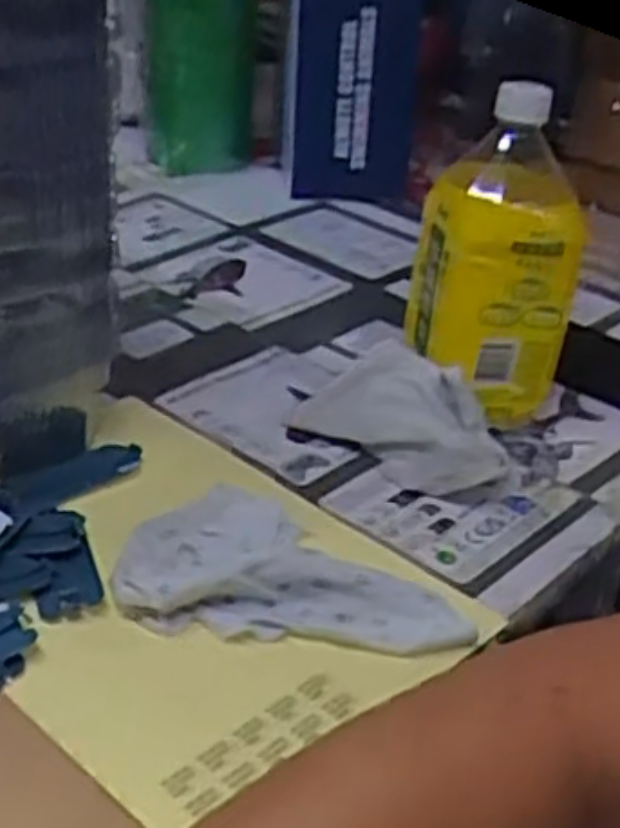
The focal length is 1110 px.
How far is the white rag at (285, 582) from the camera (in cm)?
55.9
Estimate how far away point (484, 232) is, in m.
0.63
